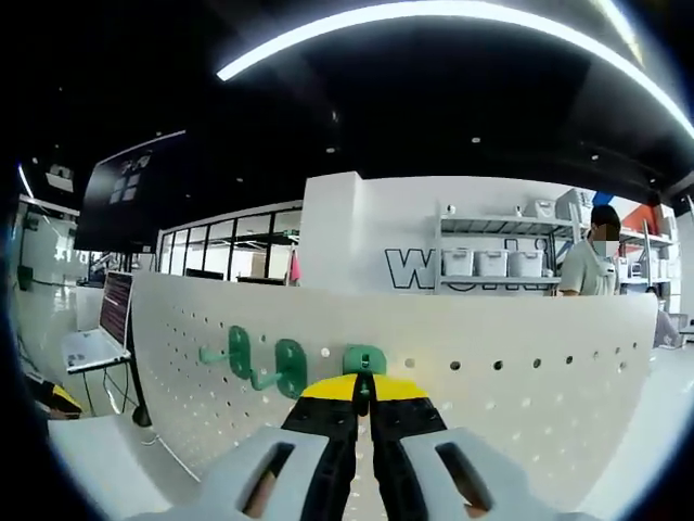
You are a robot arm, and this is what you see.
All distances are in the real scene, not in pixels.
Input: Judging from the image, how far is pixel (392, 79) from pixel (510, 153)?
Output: roughly 1.55m
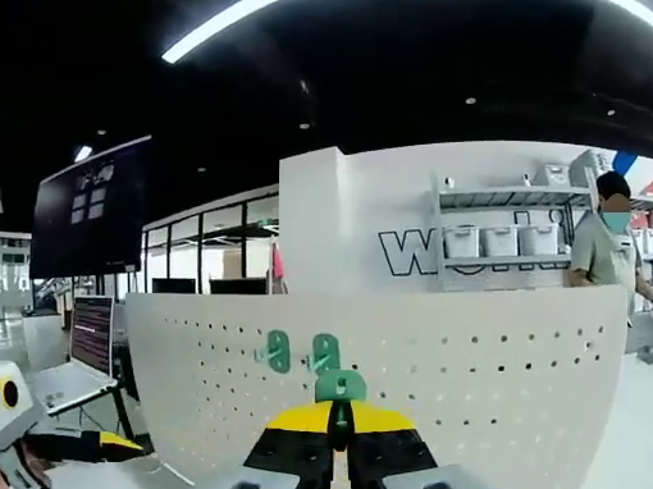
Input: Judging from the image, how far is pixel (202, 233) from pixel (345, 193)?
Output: roughly 2.89m
